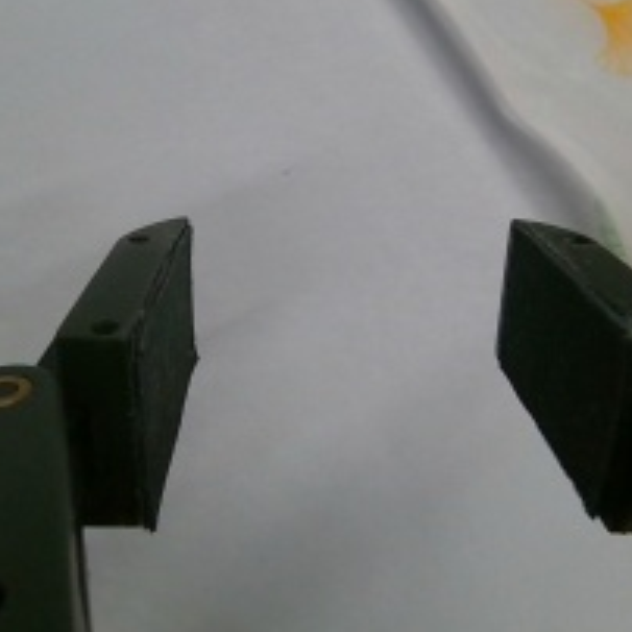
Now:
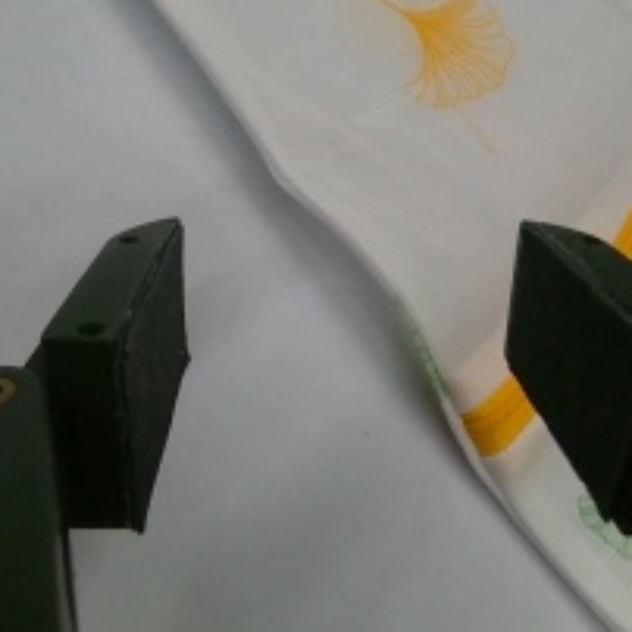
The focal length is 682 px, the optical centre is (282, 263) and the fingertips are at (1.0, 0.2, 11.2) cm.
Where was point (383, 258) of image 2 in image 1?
[586, 177]
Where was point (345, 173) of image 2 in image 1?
[553, 115]
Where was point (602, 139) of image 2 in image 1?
out of view
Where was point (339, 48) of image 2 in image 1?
[543, 25]
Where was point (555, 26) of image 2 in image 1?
out of view
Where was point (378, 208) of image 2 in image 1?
[580, 143]
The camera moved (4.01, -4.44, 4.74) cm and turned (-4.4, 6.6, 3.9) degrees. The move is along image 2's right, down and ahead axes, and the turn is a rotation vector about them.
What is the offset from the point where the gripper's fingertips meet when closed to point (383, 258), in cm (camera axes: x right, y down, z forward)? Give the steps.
In image 1: (586, 177)
Lens distortion: small
With the camera's turn undone = (586, 177) rotated by (4.4, -6.6, -3.9) degrees = (491, 111)
Shift in y = 111 - 258 = -147 px
Pixels from centre = 111 - 263 = -152 px
Depth = (focal length × move down - pixels from centre × move ahead) / shift = (682 × (-4.44) - (-152) × 4.74) / (-147) = (-3028.08 - (-720.48)) / (-147) = -2307.6 / (-147) = 15.7 cm
Right of the camera = (x - centre x) × depth / focal length = (383 - 282) × 15.7 / 682 = 2.3 cm
Down from the camera = (y - centre y) × depth / focal length = (258 - 263) × 15.7 / 682 = -0.1 cm
From the fingertips = (right, down, depth) - fingertips = (2.3, -0.1, 15.7) - (1.0, 0.2, 11.2) = (1.3, -0.3, 4.5) cm
Would the fingertips close on that exact spot? no
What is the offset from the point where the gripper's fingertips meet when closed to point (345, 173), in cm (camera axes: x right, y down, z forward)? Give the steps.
In image 1: (553, 115)
Lens distortion: small
With the camera's turn undone = (553, 115) rotated by (4.4, -6.6, -3.9) degrees = (458, 50)
Shift in y = 50 - 173 = -123 px
Pixels from centre = 50 - 263 = -213 px
Depth = (focal length × move down - pixels from centre × move ahead) / shift = (682 × (-4.44) - (-213) × 4.74) / (-123) = (-3028.08 - (-1009.62)) / (-123) = -2018.46 / (-123) = 16.4 cm
Right of the camera = (x - centre x) × depth / focal length = (345 - 282) × 16.4 / 682 = 1.5 cm
Down from the camera = (y - centre y) × depth / focal length = (173 - 263) × 16.4 / 682 = -2.2 cm
From the fingertips = (right, down, depth) - fingertips = (1.5, -2.2, 16.4) - (1.0, 0.2, 11.2) = (0.5, -2.4, 5.2) cm
Would the fingertips close on that exact spot? no
